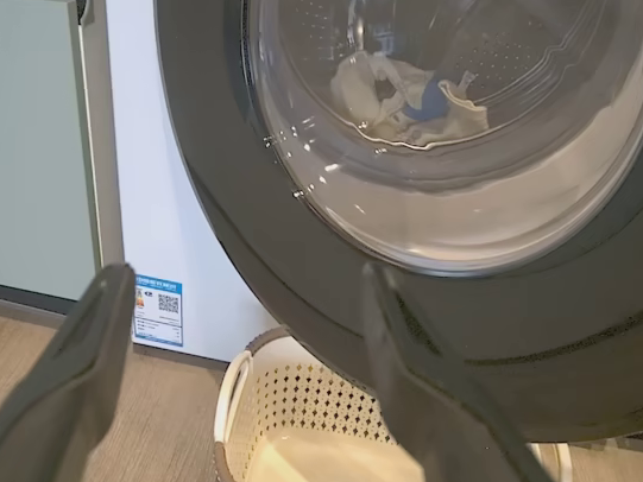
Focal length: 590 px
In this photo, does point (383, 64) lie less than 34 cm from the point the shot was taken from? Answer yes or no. No
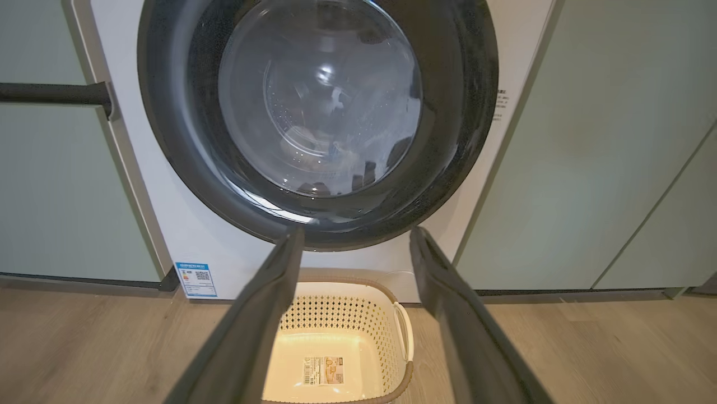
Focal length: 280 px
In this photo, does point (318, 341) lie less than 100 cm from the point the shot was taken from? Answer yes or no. Yes
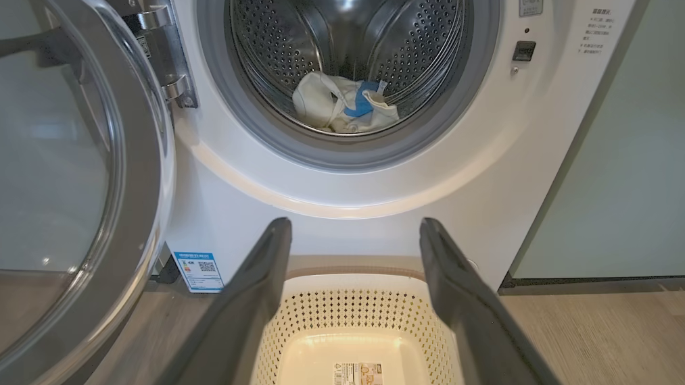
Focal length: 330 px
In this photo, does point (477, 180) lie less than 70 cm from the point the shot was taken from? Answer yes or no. Yes
